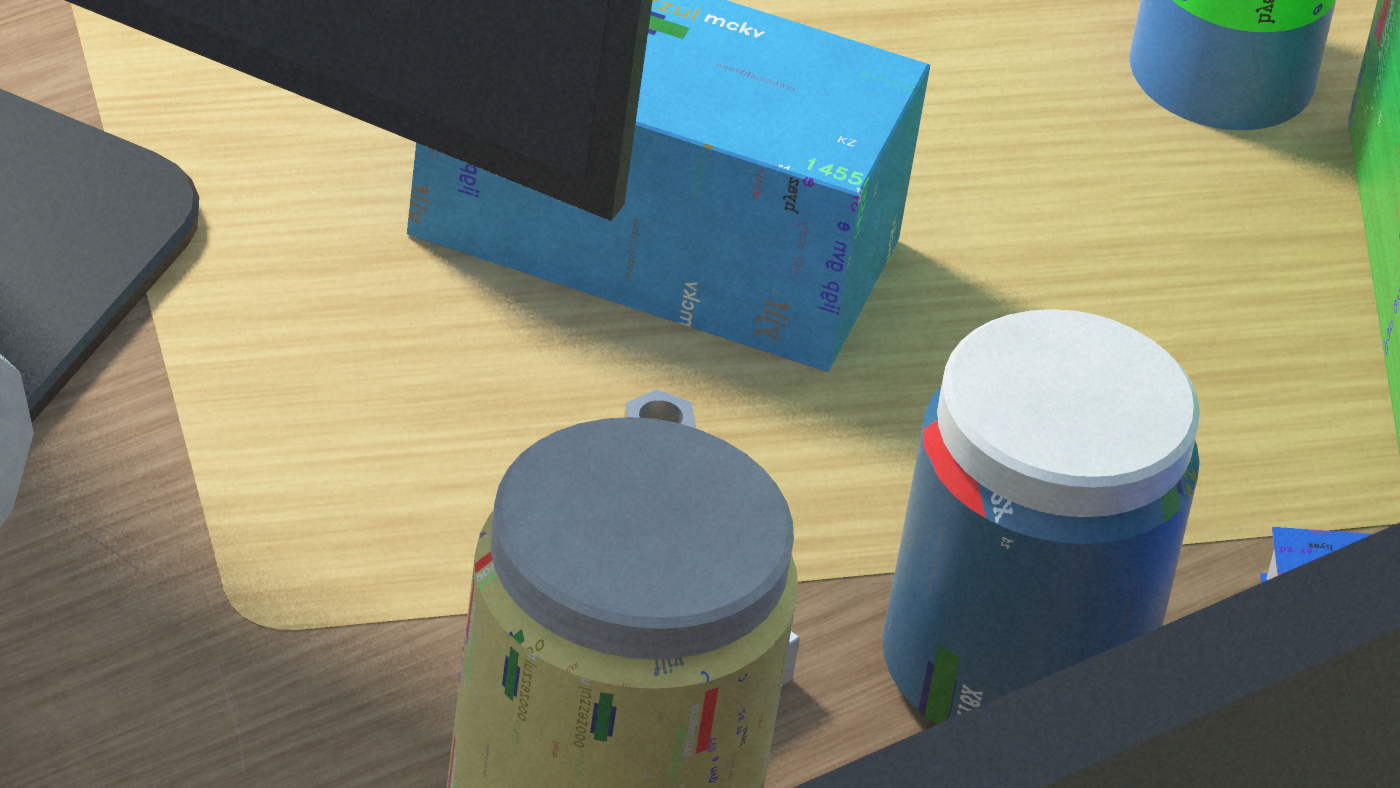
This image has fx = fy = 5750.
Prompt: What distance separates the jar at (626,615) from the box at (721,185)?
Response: They're about 0.27m apart.

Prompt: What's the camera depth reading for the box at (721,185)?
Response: Roughly 1.67m.

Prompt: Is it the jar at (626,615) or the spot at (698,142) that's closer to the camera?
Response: The jar at (626,615) is in front.

